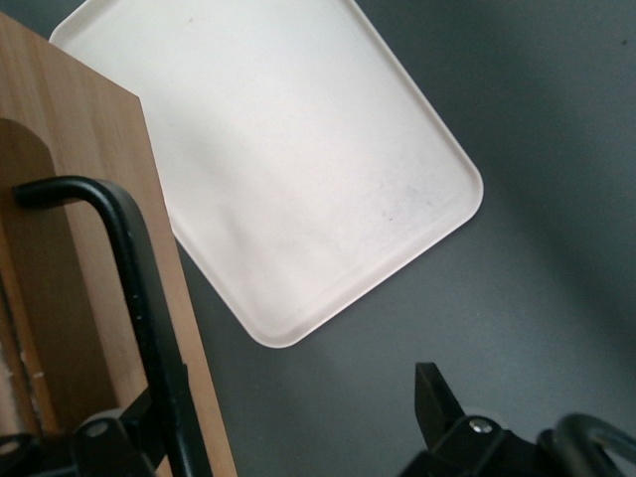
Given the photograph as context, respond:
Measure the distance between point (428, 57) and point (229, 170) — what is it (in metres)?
0.221

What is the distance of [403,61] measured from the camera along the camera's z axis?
363 millimetres

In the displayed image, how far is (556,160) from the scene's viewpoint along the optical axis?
364 millimetres

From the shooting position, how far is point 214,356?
1.320ft

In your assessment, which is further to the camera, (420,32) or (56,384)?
(420,32)

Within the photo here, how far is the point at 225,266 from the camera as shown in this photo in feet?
1.279

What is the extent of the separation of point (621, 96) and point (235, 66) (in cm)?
36.8

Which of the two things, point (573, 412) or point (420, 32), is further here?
point (573, 412)

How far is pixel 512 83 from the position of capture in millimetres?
360

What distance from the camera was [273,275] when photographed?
1.274 feet

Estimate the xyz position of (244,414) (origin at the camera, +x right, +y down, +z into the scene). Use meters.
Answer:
(-0.083, 0.188, 0.406)

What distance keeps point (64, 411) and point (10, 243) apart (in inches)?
2.18

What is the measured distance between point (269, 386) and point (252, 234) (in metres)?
0.161

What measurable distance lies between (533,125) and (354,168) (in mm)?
175

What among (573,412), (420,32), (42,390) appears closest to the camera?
(42,390)

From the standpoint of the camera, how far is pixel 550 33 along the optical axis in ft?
1.159

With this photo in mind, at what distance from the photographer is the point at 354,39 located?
0.364 meters

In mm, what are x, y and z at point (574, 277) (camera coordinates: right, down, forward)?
(248, 38, 374)

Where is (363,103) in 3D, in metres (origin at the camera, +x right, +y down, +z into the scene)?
(0.039, -0.131, 0.369)

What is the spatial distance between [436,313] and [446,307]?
0.038ft

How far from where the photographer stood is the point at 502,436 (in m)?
0.093

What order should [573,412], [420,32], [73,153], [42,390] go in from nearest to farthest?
[42,390] → [73,153] → [420,32] → [573,412]

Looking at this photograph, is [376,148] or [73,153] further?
[376,148]
